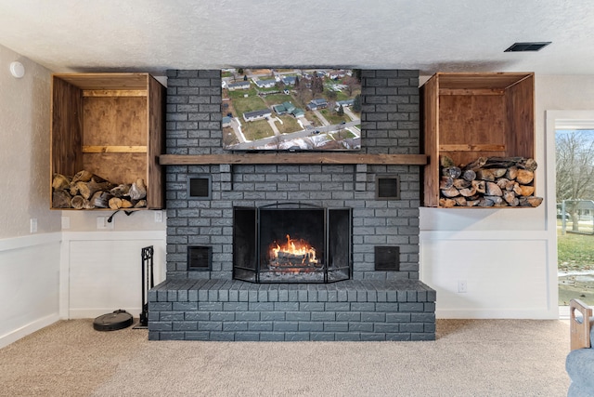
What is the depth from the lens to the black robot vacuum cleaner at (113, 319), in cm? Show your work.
Edge pixels: (93, 327), (132, 315)
Real size parallel to the image plane ≈ 35.7 cm
Size in the image = √((132 − 93)² + (327 − 315)²) = 41 px
Focal length ≈ 360 px
Distance = focal length × real size / size in the image = 360 × 35.7 / 41 = 313.5 cm
